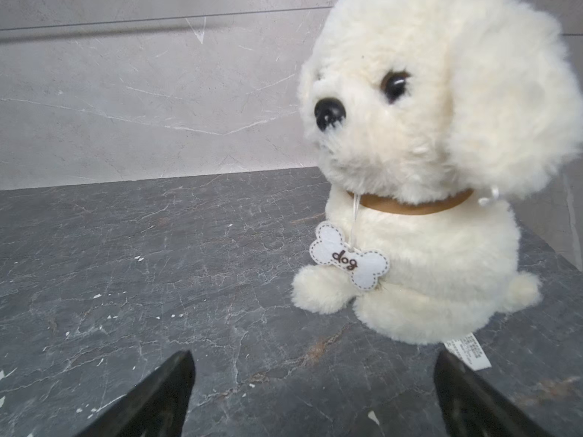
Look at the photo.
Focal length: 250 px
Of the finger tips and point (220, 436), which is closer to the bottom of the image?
Point (220, 436) is closer to the bottom edge than the finger tips.
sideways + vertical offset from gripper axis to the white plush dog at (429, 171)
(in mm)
Go 54 millimeters right and 52 millimeters up.
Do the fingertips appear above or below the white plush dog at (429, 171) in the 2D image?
The fingertips appear below the white plush dog at (429, 171) in the 2D image.
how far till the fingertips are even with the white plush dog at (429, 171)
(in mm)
That'd be 61 millimeters.
